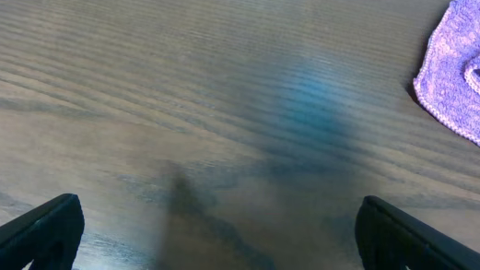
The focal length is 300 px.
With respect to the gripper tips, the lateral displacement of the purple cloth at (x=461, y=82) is 0.17 m to the right.
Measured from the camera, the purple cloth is 0.21 m away.
